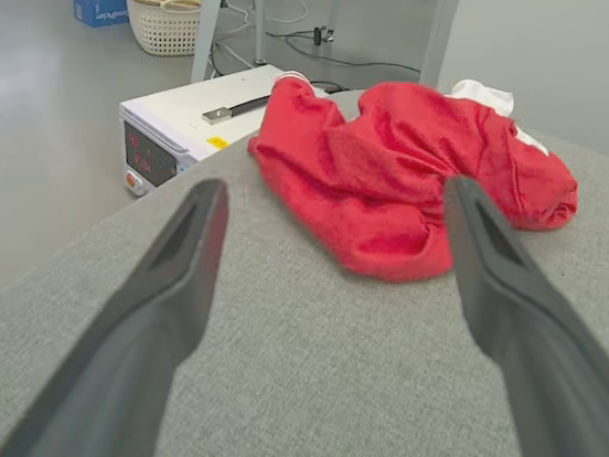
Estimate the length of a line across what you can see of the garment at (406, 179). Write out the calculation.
True size ≈ 19.7 cm
Opposite edges: (260, 173), (577, 188)
Apparent size = √((577 - 260)² + (188 - 173)²) = 317 px
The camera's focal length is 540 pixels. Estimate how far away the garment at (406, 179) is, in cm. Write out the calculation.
Distance = focal length · true size / apparent size = 540 · 19.7 / 317 = 33.6 cm
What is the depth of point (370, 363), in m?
0.26
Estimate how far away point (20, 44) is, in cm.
147.6
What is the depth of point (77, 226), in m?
0.86
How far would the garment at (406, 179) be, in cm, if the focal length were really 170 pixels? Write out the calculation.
Distance = focal length · true size / apparent size = 170 · 19.7 / 317 = 10.6 cm
